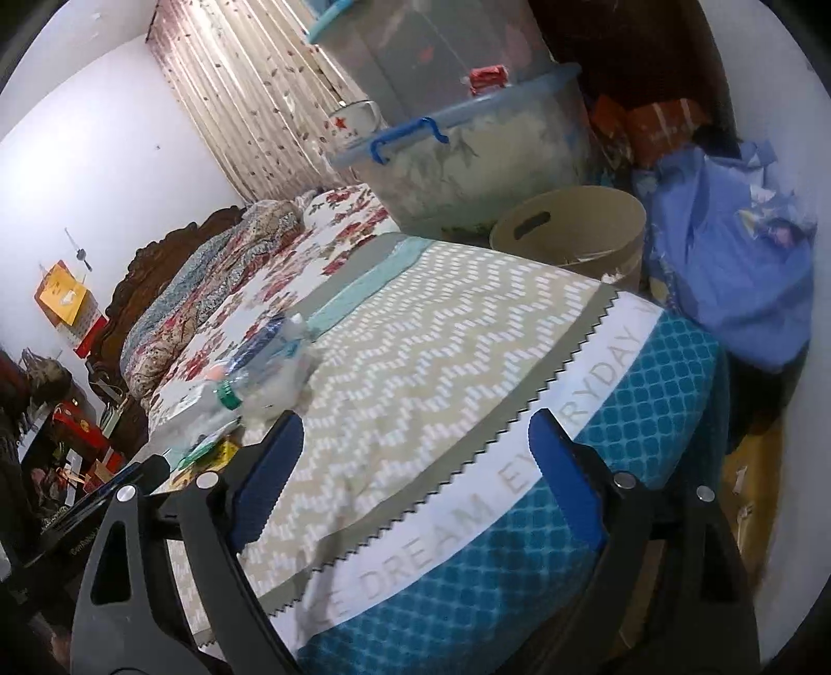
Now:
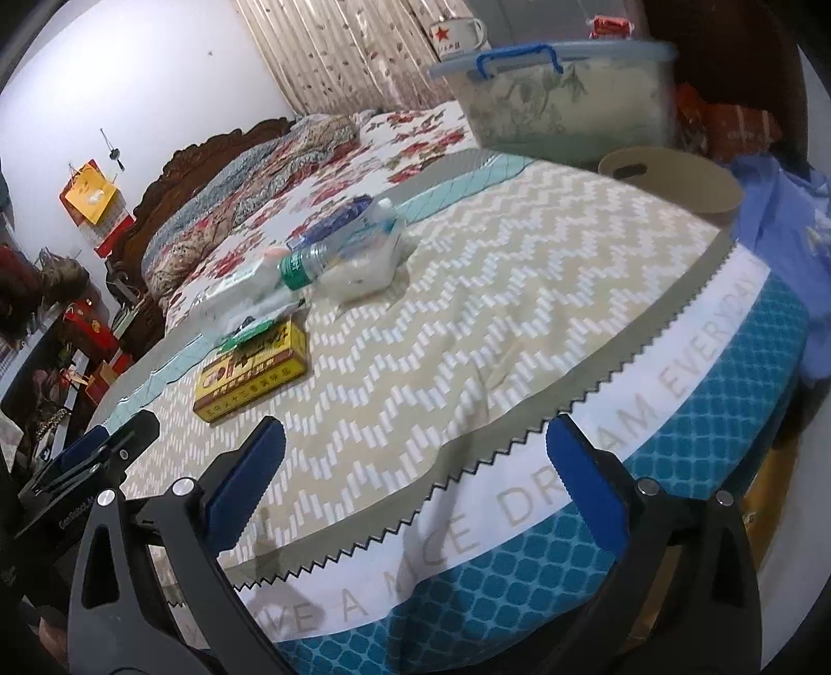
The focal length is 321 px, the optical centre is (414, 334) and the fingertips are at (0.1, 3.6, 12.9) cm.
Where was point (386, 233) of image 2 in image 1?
[290, 357]
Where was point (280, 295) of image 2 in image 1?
[223, 413]
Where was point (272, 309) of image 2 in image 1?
[217, 427]
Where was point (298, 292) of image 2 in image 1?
[235, 411]
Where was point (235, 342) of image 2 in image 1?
[191, 459]
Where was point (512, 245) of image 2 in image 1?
[391, 352]
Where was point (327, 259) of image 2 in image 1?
[251, 383]
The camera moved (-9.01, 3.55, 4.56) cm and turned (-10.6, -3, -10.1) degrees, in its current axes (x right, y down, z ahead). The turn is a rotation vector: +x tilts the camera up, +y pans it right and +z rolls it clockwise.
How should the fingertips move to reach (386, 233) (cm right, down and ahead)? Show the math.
Same point in image 1: (290, 357)
Lens distortion: too large to triangulate
Estimated depth ≈ 29.2 cm
Right of the camera ≈ -2.6 cm
Down from the camera ≈ -9.5 cm
Offset = (right, down, depth) - fingertips = (-2.6, -9.5, 29.2) - (0.1, 3.6, 12.9) = (-2.7, -13.1, 16.3) cm
Between the fingers? no
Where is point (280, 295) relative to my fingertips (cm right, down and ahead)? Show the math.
Same point in image 1: (223, 413)
Lens distortion: too large to triangulate
Estimated depth ≈ 32.9 cm
Right of the camera ≈ -14.7 cm
Down from the camera ≈ -4.3 cm
Offset = (right, down, depth) - fingertips = (-14.7, -4.3, 32.9) - (0.1, 3.6, 12.9) = (-14.8, -7.9, 20.0) cm
Between the fingers? no
